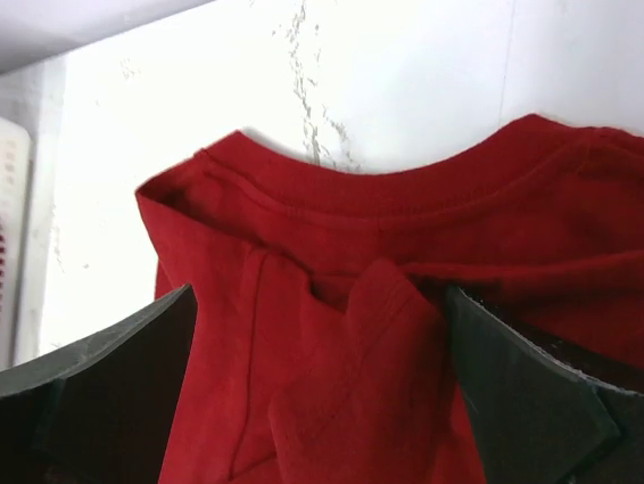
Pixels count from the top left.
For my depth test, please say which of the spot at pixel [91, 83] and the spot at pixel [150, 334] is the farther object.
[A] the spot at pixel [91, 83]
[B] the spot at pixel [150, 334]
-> A
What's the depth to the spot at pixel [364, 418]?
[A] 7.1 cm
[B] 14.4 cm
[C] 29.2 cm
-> B
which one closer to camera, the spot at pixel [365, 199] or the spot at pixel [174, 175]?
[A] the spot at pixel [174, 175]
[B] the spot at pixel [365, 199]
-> B
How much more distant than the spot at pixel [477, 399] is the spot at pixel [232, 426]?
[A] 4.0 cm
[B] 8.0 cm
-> B
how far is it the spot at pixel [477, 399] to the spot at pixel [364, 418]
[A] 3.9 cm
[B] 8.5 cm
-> A
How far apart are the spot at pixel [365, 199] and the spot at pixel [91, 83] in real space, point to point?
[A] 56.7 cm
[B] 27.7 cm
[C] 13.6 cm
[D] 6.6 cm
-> B
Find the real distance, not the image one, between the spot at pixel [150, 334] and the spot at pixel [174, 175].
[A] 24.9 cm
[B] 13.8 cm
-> B
